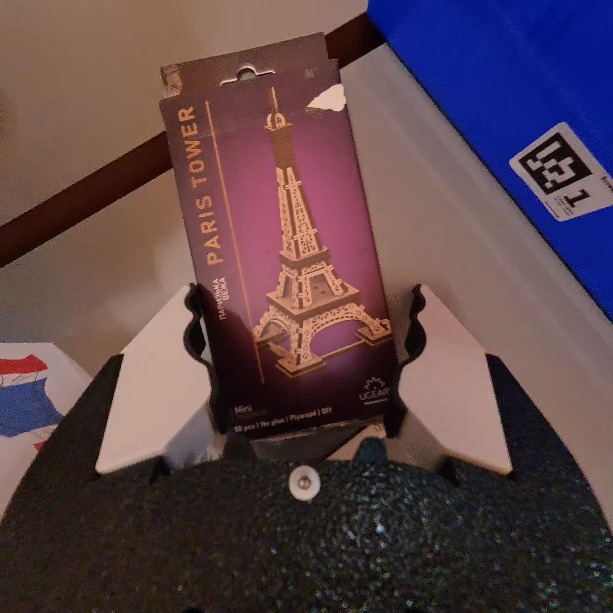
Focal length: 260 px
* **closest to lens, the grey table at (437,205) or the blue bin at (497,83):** The blue bin.
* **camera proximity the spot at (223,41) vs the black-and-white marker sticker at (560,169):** The black-and-white marker sticker at (560,169).
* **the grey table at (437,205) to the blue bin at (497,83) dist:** 0.053m.
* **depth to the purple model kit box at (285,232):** 0.127m.
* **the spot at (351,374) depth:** 0.125m.
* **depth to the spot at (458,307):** 0.146m.
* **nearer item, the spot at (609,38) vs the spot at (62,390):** The spot at (609,38).
